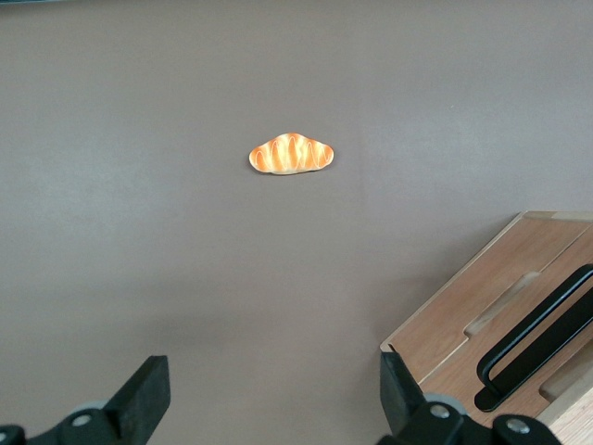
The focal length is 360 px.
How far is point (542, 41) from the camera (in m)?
0.59
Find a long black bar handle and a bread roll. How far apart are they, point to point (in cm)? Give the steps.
Long black bar handle: pixel (530, 320), depth ≈ 35.7 cm
Bread roll: pixel (291, 153), depth ≈ 56.3 cm
Difference in the image plane ≈ 32.1 cm
Depth difference = 56.3 − 35.7 = 20.6 cm
Straight-line distance = √(difference in the image plane² + depth difference²) = √(32.1² + 20.6²) = 38.1 cm
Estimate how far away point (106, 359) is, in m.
0.61
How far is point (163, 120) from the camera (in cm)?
59.1
